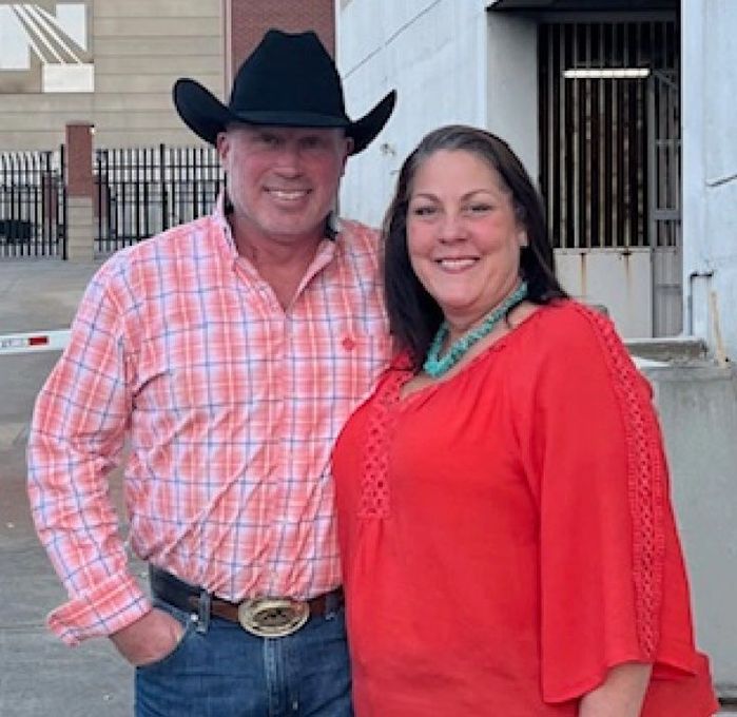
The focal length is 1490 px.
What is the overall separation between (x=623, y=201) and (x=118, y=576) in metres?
7.04

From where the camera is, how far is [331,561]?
9.11 ft

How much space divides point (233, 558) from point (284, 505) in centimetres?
14

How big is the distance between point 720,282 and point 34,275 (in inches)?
783

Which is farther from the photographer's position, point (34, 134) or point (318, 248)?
point (34, 134)

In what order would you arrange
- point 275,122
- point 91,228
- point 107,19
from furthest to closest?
point 107,19 → point 91,228 → point 275,122

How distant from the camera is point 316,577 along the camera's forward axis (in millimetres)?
2781

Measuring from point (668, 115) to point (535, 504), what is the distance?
289 inches

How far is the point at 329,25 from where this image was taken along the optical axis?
128 ft

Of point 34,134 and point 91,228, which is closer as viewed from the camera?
point 91,228

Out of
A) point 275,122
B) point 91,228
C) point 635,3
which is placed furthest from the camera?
point 91,228

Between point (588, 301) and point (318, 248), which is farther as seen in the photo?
point (588, 301)

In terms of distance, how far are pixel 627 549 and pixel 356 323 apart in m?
0.78

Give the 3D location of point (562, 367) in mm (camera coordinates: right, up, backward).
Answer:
(302, -14, -2322)

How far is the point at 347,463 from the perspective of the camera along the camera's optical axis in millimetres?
2633

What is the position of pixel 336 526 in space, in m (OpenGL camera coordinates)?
(-0.06, -0.31, -2.75)

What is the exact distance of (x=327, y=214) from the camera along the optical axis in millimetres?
2873

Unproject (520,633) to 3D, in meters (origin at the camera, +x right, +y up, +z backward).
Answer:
(0.24, -0.44, -2.38)

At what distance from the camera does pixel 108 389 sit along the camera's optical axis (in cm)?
278

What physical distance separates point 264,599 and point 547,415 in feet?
2.49

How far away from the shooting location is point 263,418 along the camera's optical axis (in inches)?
108

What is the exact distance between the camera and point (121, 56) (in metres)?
44.9

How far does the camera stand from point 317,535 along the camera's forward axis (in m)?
2.76
